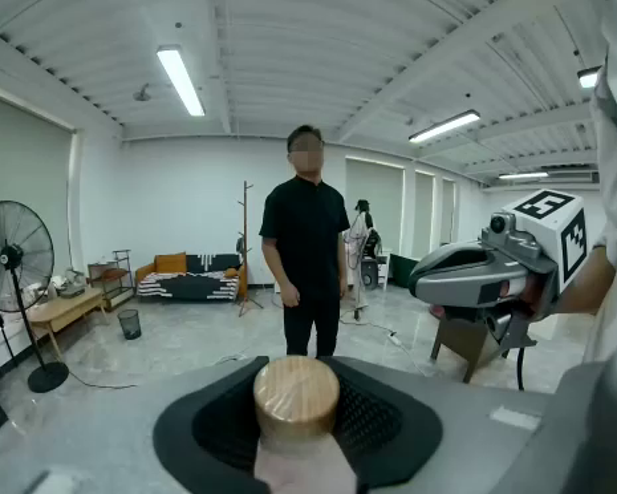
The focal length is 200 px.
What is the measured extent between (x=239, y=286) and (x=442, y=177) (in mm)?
5311

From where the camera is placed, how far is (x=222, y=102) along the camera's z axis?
207.4cm

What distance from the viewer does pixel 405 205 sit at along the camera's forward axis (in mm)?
4284

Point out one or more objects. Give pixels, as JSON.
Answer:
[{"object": "wood-capped container", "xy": [296, 395]}]

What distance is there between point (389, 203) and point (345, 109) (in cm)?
221.8

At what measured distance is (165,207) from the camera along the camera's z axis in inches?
112.20

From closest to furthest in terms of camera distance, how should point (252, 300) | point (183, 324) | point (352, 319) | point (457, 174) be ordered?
point (183, 324)
point (352, 319)
point (252, 300)
point (457, 174)

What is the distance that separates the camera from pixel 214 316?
2.302m

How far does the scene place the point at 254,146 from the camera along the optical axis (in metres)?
3.162

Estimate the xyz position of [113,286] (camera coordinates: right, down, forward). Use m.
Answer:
(-3.094, 0.576, 2.310)

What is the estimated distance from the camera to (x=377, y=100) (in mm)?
2187

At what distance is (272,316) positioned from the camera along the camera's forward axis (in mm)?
2471

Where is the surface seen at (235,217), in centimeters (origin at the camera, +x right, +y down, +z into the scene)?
(-121.0, -51.4, 320.2)

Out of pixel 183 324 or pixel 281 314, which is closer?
pixel 183 324

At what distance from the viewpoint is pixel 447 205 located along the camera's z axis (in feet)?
15.585

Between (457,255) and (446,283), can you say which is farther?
(457,255)

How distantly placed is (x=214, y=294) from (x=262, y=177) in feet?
6.704

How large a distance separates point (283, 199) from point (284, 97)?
7.125ft
